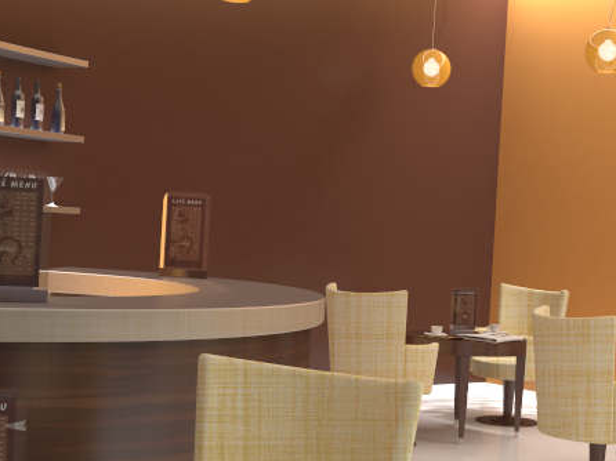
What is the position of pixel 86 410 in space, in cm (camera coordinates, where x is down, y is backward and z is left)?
(56, -388, 68)

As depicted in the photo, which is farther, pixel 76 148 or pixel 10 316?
pixel 76 148

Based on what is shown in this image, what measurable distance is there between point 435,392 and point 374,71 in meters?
2.78

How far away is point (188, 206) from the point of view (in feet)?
19.9

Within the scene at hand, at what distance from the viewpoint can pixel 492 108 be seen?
10.5 meters

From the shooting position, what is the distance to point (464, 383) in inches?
314

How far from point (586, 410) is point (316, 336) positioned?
356 cm

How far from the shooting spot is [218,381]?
3.48m

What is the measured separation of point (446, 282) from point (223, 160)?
2489 millimetres

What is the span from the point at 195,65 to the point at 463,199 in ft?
9.42

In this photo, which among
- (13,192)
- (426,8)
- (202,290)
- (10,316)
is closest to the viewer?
(10,316)

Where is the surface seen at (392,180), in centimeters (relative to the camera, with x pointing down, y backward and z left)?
(-41, -988, -69)

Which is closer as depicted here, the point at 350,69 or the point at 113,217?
the point at 113,217

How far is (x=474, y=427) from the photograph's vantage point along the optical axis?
873 centimetres

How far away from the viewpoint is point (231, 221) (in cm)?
886

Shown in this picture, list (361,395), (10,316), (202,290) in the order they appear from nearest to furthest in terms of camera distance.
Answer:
(361,395) → (10,316) → (202,290)

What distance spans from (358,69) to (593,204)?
2154 millimetres

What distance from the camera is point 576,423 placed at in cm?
621

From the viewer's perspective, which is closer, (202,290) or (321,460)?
(321,460)

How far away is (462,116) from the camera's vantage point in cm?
1030

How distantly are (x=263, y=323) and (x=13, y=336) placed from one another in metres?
0.91

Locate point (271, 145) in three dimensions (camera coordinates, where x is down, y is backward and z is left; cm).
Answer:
(-62, -909, 26)

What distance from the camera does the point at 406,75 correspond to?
993 centimetres
